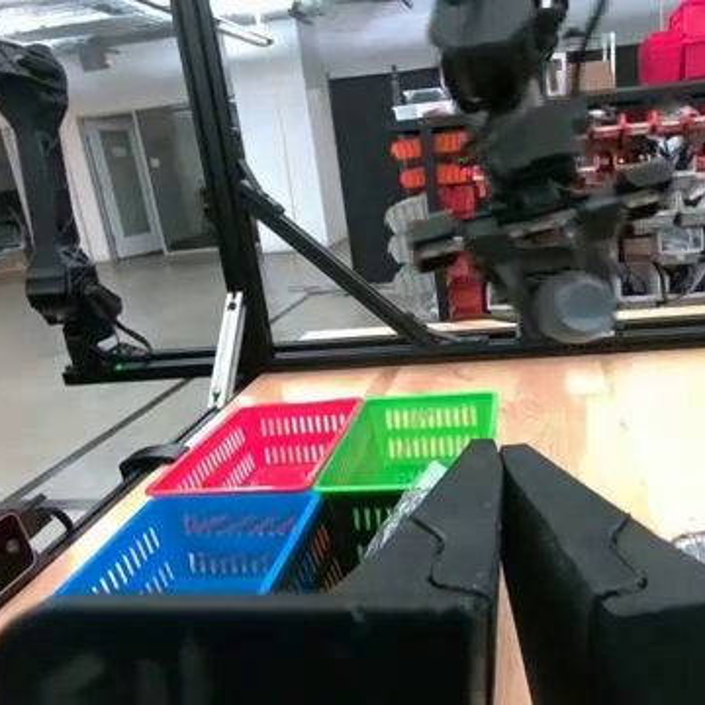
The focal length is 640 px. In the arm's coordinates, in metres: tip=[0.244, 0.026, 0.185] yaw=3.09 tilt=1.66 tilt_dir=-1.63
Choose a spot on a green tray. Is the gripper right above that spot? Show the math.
Green tray: pixel (410, 431)
Going straight down, the gripper lands: below the image
Offset right in the image ≈ -0.049 m
Offset up in the image ≈ 0.387 m
Image right, in the arm's axes = (cos(yaw), sin(yaw)) = (cos(3.09), sin(3.09)) = (-0.999, 0.052)
Image up, in the arm's axes = (-sin(yaw), cos(yaw)) = (-0.052, -0.999)
Move = offset right × image right + offset up × image up = -0.049 × (-0.999, 0.052) + 0.387 × (-0.052, -0.999) = (0.029, -0.389) m
Goal = tip + move = (0.244, 0.026) + (0.029, -0.389) = (0.273, -0.363) m
Length of the move = √(0.029² + (-0.389)²) = 0.390 m
Lined up (within 0.02 m)? 0.390 ≥ 0.02, so no
